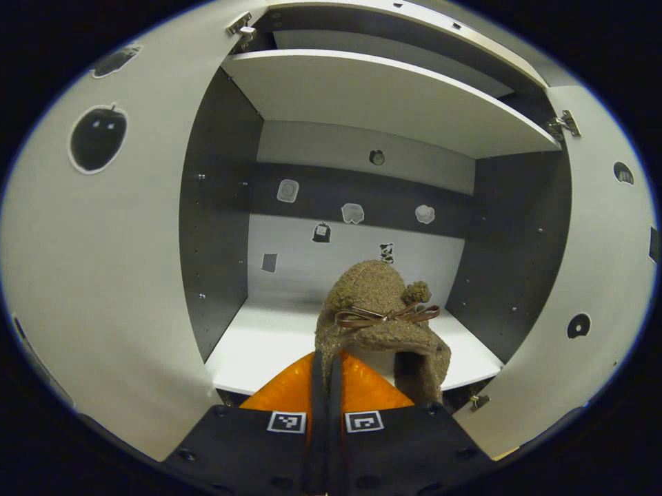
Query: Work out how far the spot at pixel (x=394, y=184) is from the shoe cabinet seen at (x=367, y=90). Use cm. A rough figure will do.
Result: 23 cm
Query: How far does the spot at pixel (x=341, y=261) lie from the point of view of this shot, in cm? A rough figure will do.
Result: 46 cm
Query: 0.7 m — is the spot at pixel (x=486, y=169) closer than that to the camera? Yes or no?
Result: Yes
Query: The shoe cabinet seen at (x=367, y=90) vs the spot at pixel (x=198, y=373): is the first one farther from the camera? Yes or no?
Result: Yes
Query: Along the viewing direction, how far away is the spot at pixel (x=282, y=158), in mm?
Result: 382 mm
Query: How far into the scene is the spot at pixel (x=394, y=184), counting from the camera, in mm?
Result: 412 mm
